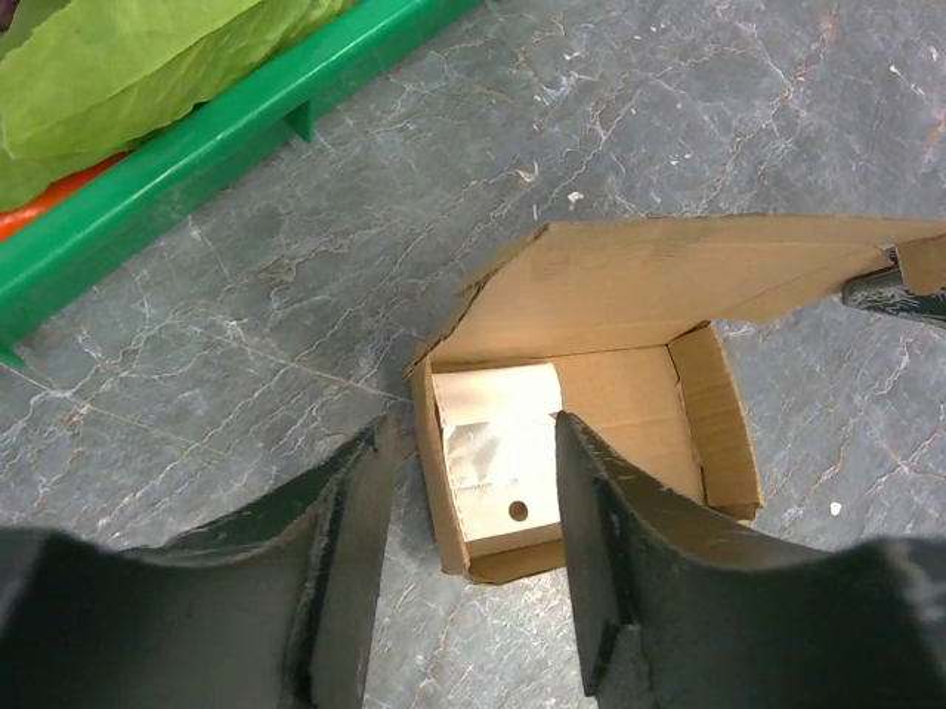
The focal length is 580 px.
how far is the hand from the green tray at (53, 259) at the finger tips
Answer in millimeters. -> 115 mm
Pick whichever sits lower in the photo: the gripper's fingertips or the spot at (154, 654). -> the spot at (154, 654)
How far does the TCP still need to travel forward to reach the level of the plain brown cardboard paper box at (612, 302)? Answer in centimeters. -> 4.9 cm
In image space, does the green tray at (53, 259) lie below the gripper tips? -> no
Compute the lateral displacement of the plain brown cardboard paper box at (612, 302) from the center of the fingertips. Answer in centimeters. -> 4.4 cm right
